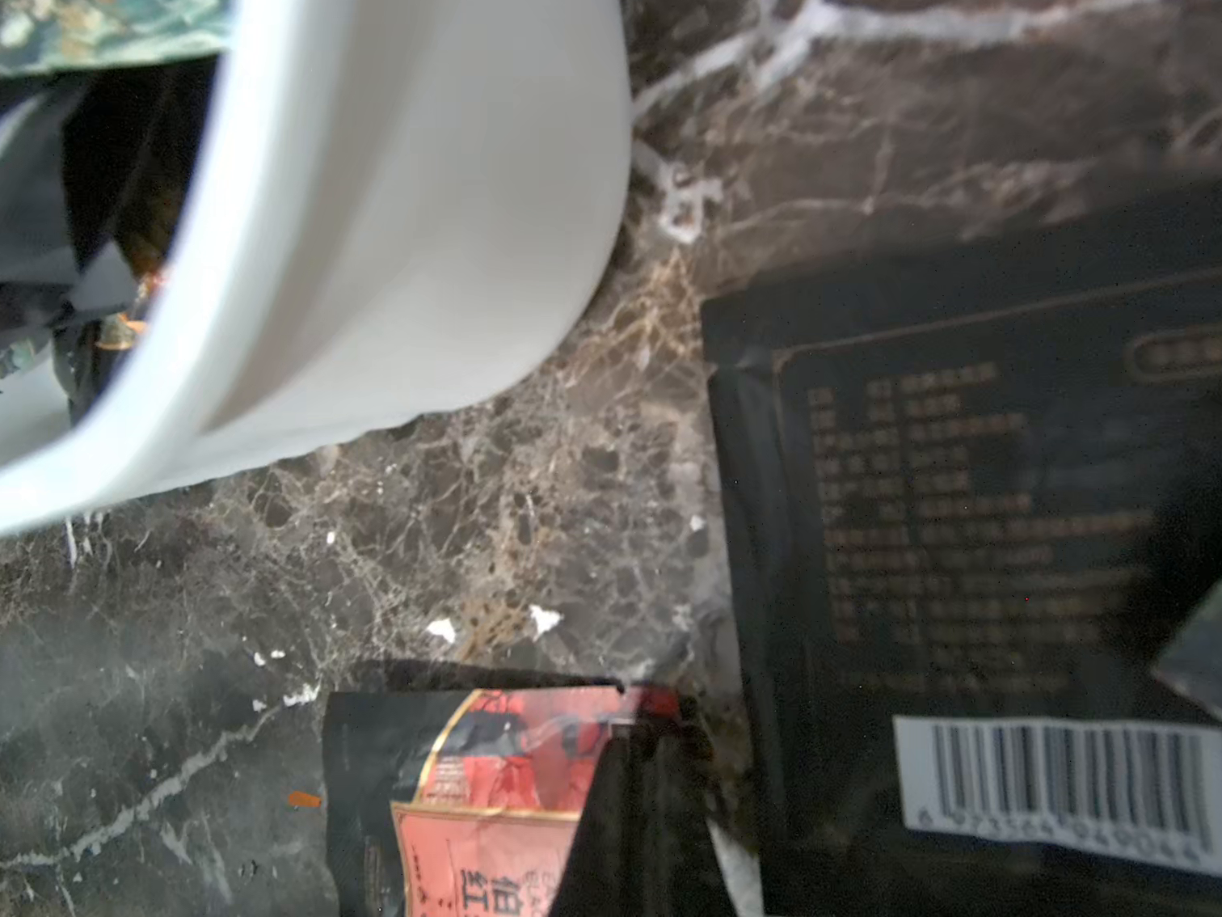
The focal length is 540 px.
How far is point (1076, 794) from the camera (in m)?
0.067
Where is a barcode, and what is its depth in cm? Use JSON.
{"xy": [1124, 790], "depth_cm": 6.5}
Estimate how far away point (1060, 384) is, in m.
0.067
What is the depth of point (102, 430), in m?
0.044
